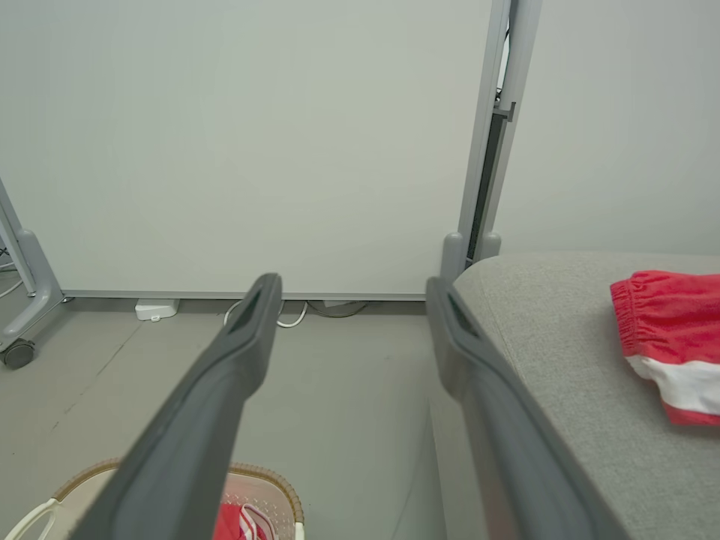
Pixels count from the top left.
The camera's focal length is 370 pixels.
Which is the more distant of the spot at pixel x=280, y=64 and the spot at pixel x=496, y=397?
It's the spot at pixel x=280, y=64.
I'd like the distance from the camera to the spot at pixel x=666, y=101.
Approximately 623 millimetres.
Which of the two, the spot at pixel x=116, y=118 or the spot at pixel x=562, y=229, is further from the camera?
The spot at pixel x=562, y=229 is farther.
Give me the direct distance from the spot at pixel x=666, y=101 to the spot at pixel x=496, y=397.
Roughly 822 millimetres.
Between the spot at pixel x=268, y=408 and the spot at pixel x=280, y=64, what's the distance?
roughly 612 millimetres
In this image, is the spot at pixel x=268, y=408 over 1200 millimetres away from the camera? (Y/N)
N.
